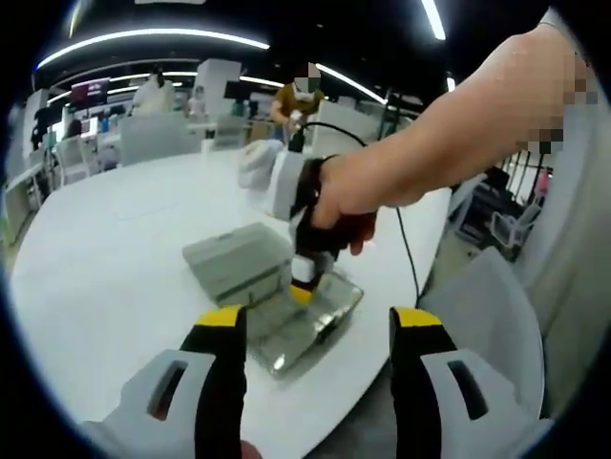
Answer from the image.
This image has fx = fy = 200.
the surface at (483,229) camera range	222.6 cm
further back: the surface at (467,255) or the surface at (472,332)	the surface at (467,255)
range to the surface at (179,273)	27.5 cm
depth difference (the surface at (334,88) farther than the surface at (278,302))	391.5 cm
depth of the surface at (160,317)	19.5 cm
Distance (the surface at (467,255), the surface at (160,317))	291.0 cm
